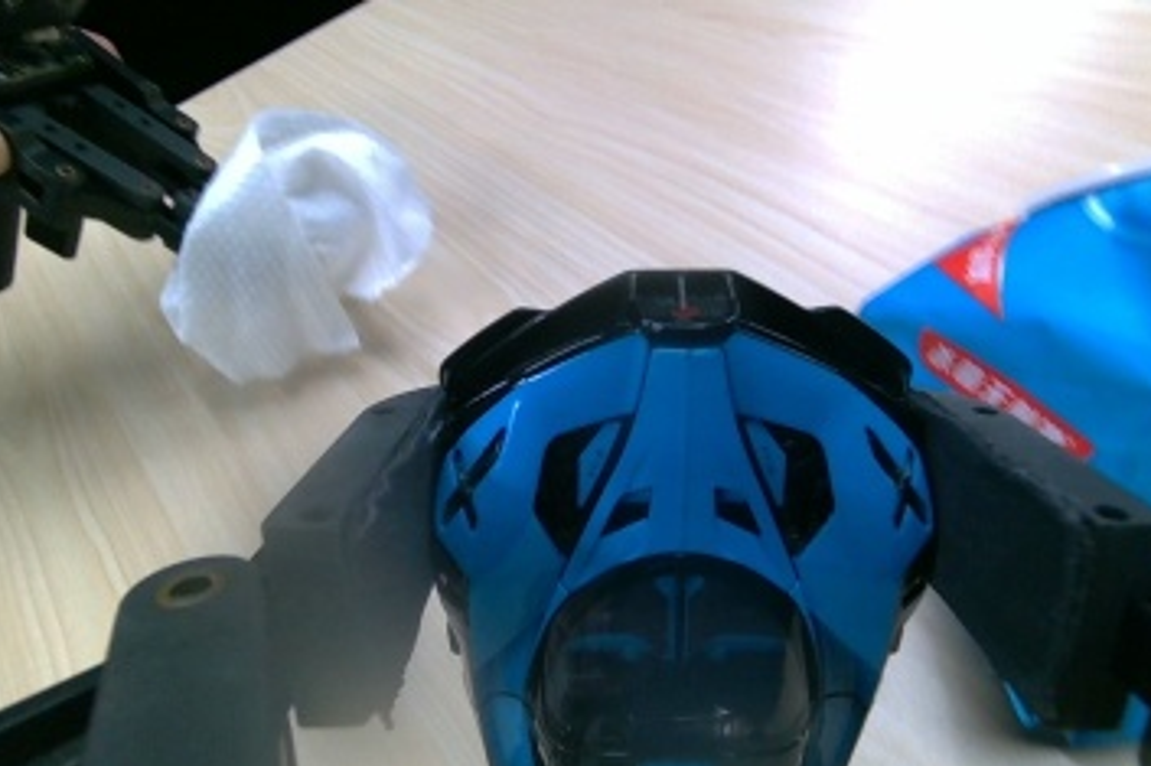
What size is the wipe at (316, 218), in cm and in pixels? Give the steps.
True size ≈ 10.3 cm
Edge pixels: (215, 364), (375, 134)
Size in pixels = sqrt((375 - 215)^2 + (364 - 134)^2) = 280 px
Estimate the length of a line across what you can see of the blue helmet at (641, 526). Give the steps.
True size ≈ 5.6 cm
Edge pixels: (435, 526), (930, 526)
Size in pixels = 930 - 435 = 495 px
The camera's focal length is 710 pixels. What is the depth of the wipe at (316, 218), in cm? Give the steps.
Distance = focal length * true size / size in pixels = 710 * 10.3 / 280 = 26.1 cm
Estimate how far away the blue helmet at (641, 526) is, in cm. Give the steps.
Distance = focal length * true size / size in pixels = 710 * 5.6 / 495 = 8.0 cm
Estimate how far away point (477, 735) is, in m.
0.198
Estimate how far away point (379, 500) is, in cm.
7.1
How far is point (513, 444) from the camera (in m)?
0.076
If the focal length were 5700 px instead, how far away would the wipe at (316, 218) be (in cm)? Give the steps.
Distance = focal length * true size / size in pixels = 5700 * 10.3 / 280 = 209.7 cm
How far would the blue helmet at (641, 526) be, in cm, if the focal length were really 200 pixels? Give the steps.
Distance = focal length * true size / size in pixels = 200 * 5.6 / 495 = 2.3 cm
